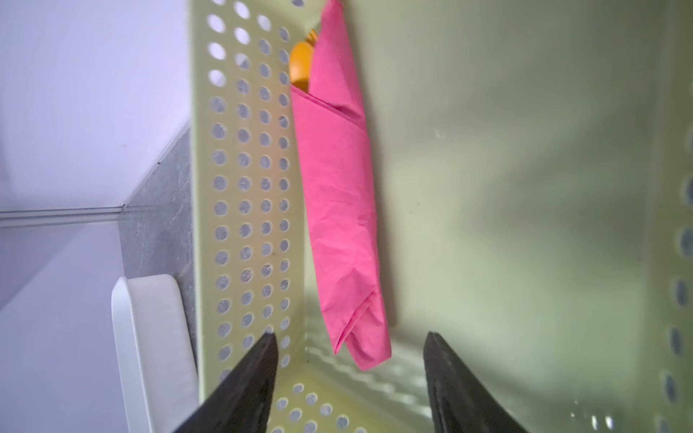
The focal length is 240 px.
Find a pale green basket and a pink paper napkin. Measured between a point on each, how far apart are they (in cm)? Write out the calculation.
Pale green basket: at (530, 103), depth ≈ 11.1 cm
Pink paper napkin: at (328, 110), depth ≈ 15.5 cm
Gap in the image plane ≈ 9.7 cm
Depth gap = 15.5 - 11.1 = 4.4 cm
Total distance = √(gap in the image plane² + depth gap²) = √(9.7² + 4.4²) = 10.7 cm
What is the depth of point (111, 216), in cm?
68.9
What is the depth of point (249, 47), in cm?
16.2
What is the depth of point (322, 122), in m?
0.159
